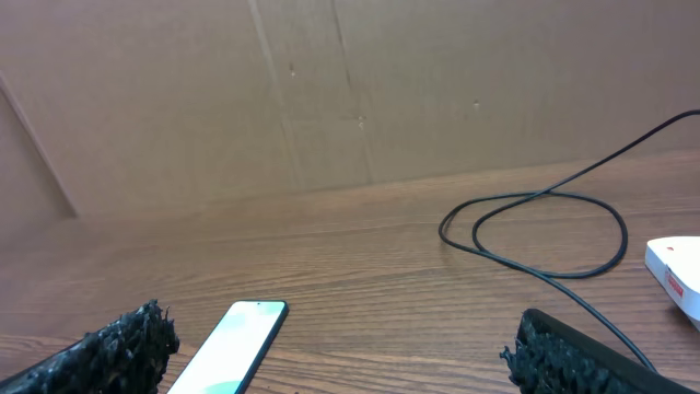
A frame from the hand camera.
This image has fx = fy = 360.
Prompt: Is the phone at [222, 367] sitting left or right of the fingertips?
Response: left

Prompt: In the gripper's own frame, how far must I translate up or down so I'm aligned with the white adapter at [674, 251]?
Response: 9.7 cm down

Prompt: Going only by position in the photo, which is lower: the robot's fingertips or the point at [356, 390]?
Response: the point at [356, 390]

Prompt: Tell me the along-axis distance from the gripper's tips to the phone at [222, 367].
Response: 16.6 cm

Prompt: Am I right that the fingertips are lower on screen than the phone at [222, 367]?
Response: no

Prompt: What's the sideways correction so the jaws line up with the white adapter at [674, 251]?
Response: 27.8 cm right

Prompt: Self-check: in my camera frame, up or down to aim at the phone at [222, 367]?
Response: down

